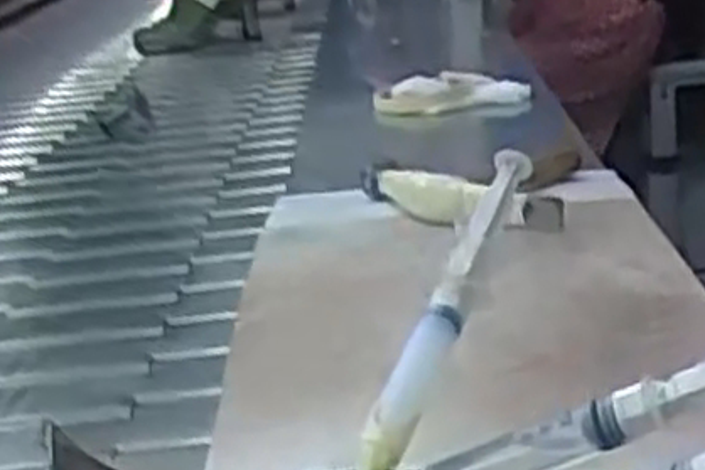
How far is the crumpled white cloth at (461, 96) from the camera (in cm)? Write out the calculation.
Edge pixels: (372, 101), (530, 85)
True size ≈ 15.2 cm
Size in the image = √((530 − 372)² + (101 − 85)²) = 159 px
Focal length ≈ 1270 px
Depth = focal length × true size ÷ size in the image = 1270 × 15.2 ÷ 159 = 121.4 cm
